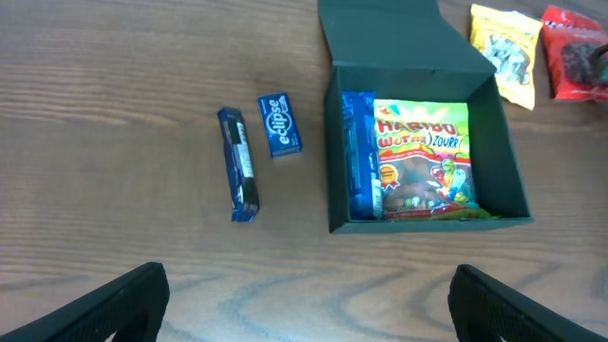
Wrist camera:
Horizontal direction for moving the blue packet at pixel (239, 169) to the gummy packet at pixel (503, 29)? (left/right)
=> right
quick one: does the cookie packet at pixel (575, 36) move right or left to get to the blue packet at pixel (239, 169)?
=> left
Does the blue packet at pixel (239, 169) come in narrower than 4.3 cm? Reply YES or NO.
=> YES
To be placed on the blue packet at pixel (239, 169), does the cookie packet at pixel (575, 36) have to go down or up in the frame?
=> down
